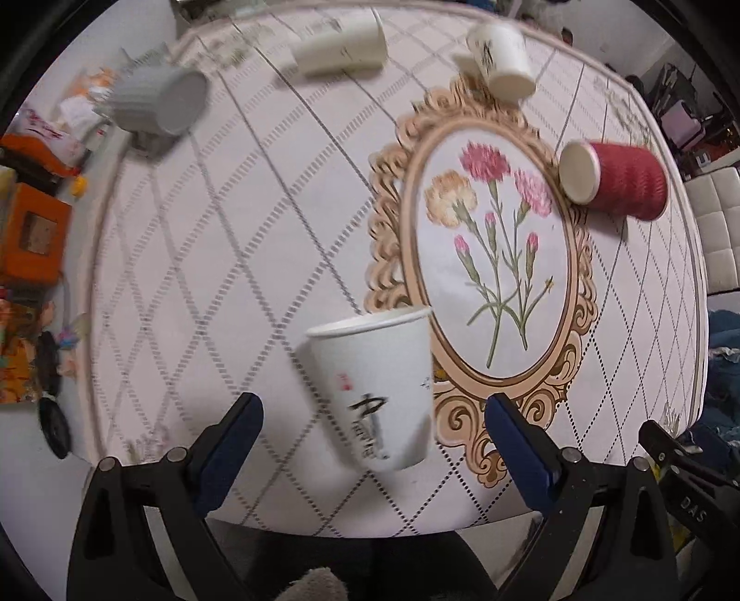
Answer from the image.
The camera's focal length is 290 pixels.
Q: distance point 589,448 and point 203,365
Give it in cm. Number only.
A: 39.2
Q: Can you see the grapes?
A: no
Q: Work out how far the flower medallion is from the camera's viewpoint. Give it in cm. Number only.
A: 22.0
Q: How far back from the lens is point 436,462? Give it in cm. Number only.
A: 20.9
